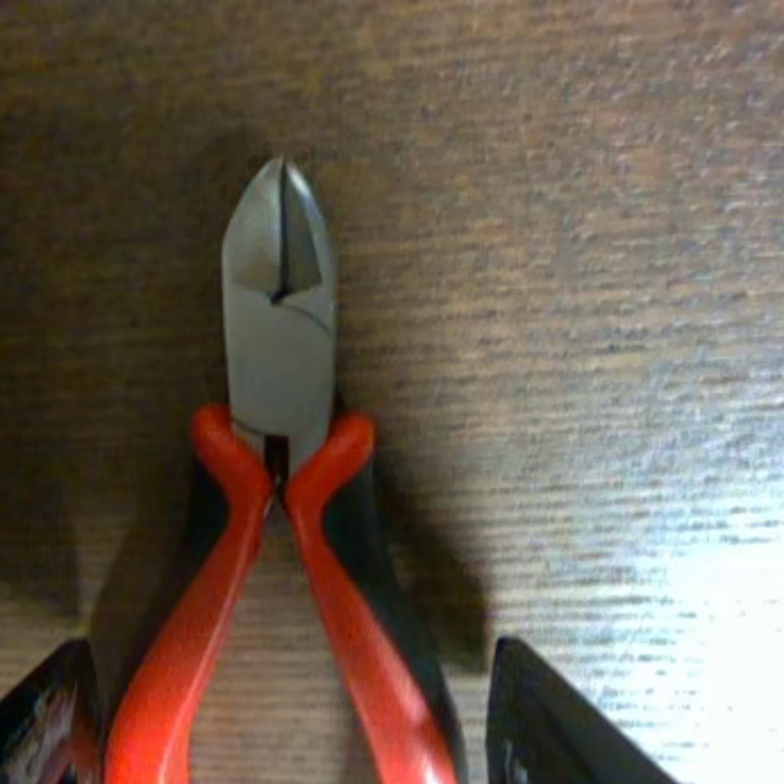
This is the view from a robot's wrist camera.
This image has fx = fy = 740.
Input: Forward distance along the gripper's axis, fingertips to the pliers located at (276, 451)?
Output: 0.9 centimeters.
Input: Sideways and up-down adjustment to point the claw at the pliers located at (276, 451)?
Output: Left: 0.3 centimeters and up: 2.8 centimeters.
